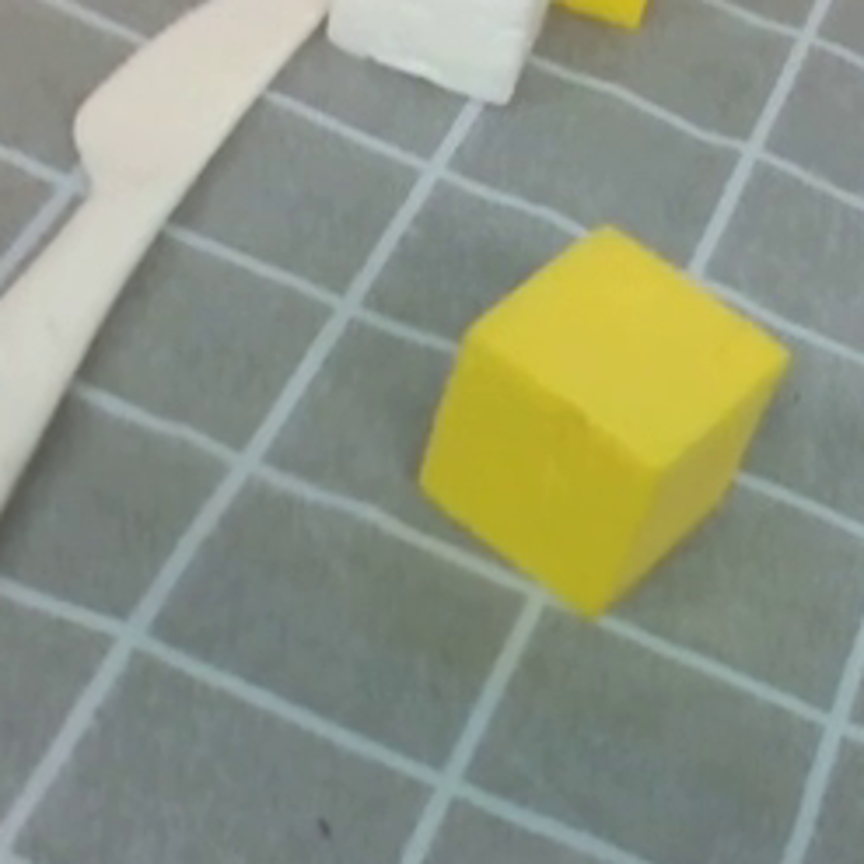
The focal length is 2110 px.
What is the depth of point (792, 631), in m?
0.325
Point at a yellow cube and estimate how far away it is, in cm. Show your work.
Location: (610, 393)
Edge pixels: (493, 549), (694, 284)
Span in pixels = sqrt((694 - 493)^2 + (549 - 284)^2) = 333 px
Real span: about 4.9 cm
Depth = focal length * real span / span in pixels = 2110 * 4.9 / 333 = 31.0 cm
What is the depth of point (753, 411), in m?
0.311
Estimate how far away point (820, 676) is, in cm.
32.1
